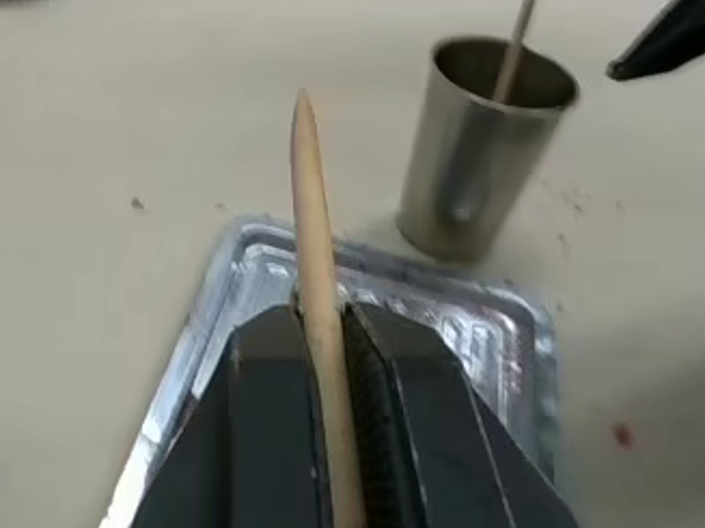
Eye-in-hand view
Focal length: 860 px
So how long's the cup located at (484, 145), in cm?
9.8 cm.

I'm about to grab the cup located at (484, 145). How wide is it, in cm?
5.2 cm.

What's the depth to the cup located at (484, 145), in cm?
34.8 cm.

